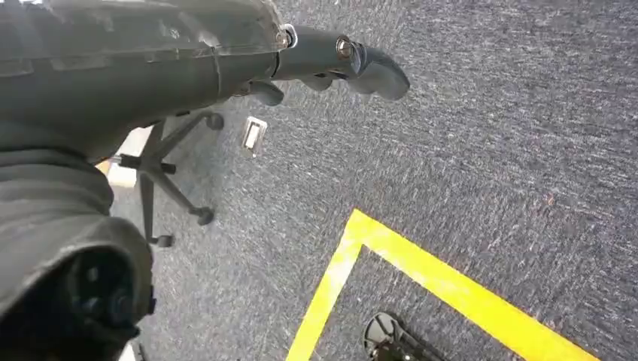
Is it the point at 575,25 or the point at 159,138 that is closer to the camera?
the point at 575,25

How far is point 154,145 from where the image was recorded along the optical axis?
44.01 inches

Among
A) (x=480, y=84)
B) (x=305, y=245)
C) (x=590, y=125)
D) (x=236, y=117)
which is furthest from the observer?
(x=236, y=117)

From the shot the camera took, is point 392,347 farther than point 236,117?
No

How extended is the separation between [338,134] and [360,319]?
0.41 m

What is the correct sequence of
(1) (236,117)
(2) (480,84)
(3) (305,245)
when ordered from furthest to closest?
(1) (236,117)
(3) (305,245)
(2) (480,84)

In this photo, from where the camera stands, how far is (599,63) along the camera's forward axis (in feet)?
1.51

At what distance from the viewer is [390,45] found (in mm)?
697

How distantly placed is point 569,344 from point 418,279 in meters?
0.23

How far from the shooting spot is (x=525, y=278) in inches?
18.84

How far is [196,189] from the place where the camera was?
1180 millimetres

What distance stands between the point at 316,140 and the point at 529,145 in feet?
1.51

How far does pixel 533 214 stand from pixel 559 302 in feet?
0.41

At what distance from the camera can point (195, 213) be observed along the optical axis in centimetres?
107.1

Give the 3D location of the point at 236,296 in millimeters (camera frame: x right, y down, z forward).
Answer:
(-260, 340, 952)

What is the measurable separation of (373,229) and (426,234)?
0.380 ft

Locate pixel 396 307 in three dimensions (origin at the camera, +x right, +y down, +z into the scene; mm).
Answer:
(136, 238, 608)

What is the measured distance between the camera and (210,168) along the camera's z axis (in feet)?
3.72

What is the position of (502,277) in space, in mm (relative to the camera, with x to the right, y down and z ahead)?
(277, 148, 498)

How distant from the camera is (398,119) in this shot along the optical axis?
2.162 feet

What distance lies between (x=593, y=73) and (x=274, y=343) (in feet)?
2.78

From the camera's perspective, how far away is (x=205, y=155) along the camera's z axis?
1.17 meters

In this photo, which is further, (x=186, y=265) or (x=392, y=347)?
(x=186, y=265)
